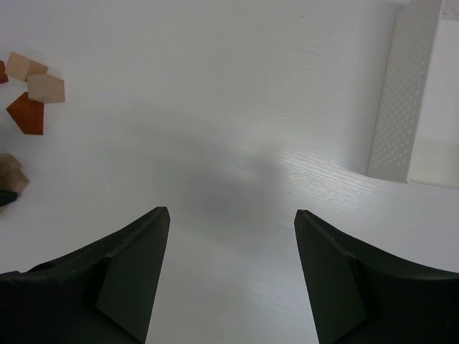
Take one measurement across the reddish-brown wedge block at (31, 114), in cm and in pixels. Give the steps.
Real span: about 4.4 cm
Opposite edges: (18, 126), (43, 104)
Apparent span = sqrt((43 - 18)^2 + (126 - 104)^2) = 33 px
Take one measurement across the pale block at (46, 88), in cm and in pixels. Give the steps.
Real span: about 3.7 cm
Opposite edges: (46, 74), (46, 102)
Apparent span = 102 - 74 = 28 px
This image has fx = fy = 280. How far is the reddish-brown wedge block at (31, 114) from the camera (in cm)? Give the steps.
Distance = focal length * real span / apparent span = 280 * 4.4 / 33 = 37.3 cm
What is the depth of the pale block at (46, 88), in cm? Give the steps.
Distance = focal length * real span / apparent span = 280 * 3.7 / 28 = 37.0 cm
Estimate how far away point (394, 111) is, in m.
0.30
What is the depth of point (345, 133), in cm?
34.7
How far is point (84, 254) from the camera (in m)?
0.09
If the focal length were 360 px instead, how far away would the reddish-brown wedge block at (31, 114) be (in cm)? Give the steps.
Distance = focal length * real span / apparent span = 360 * 4.4 / 33 = 48.0 cm
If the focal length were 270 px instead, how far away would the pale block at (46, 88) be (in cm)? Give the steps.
Distance = focal length * real span / apparent span = 270 * 3.7 / 28 = 35.7 cm
